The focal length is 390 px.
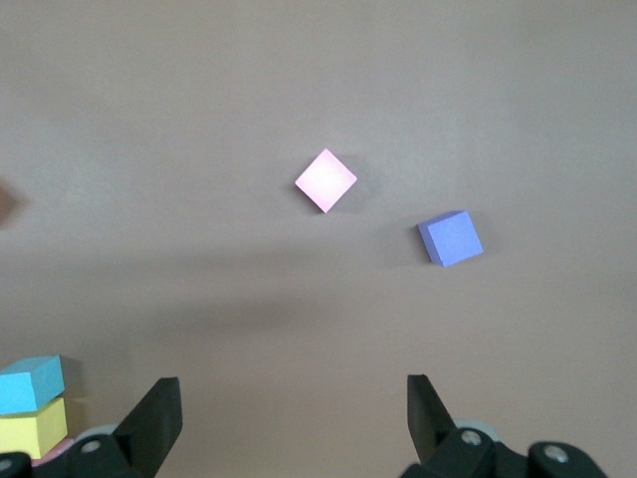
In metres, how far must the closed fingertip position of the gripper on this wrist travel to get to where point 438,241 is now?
0.40

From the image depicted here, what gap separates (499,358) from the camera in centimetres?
59.2

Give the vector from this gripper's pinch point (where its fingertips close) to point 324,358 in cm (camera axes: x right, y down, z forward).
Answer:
(1.7, 12.2, 43.3)

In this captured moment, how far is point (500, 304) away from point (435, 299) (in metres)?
0.10

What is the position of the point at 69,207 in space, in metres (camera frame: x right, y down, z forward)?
(-0.380, -0.050, 0.576)

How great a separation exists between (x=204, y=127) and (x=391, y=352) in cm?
43.8

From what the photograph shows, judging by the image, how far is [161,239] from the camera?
1.901 feet

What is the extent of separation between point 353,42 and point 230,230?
0.32 metres

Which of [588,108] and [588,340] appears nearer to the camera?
[588,108]

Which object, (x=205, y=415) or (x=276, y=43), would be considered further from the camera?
(x=205, y=415)

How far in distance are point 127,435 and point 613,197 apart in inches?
26.59

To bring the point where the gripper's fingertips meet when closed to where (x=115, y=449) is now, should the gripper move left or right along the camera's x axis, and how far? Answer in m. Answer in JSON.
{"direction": "left", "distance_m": 0.044}

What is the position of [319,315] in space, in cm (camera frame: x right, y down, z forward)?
(-0.2, 11.4, 58.9)

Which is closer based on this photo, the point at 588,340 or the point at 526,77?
the point at 526,77

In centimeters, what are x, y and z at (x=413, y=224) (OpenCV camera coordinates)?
(13.7, -2.4, 57.2)

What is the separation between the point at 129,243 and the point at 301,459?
43.5 centimetres

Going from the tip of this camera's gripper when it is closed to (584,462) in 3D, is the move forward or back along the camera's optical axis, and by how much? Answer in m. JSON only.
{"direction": "back", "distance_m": 0.071}

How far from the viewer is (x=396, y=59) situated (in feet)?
1.79

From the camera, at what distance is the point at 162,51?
1.802ft

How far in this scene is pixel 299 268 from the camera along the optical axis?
58.1 cm

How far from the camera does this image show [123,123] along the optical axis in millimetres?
562

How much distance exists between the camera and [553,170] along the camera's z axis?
56.0cm

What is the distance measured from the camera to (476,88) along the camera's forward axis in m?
0.55

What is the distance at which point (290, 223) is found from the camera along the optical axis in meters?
0.57

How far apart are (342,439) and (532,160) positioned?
51.7 centimetres
